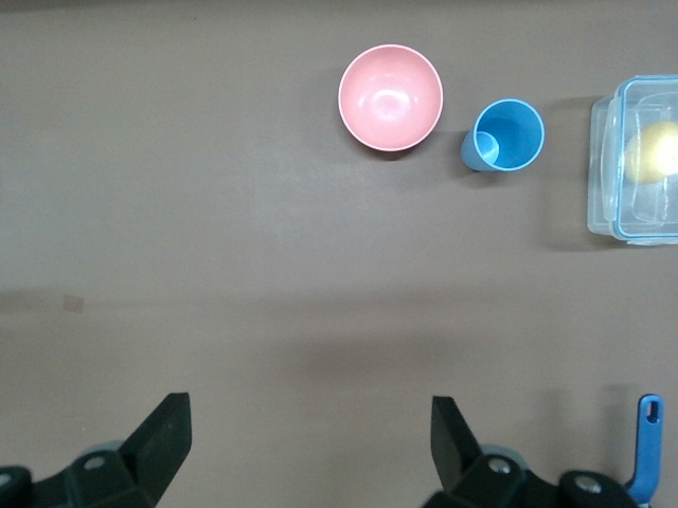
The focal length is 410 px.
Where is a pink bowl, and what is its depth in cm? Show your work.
Position in the image: (389, 89)
Endpoints: (390, 44), (390, 150)
Span in pixels = 150 − 44 = 106 px
Actual span ≈ 13.5 cm
Distance = focal length × actual span ÷ span in pixels = 410 × 13.5 ÷ 106 = 52.2 cm
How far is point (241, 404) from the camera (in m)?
0.614
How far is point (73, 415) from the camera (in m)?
0.618
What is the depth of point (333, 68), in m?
0.578
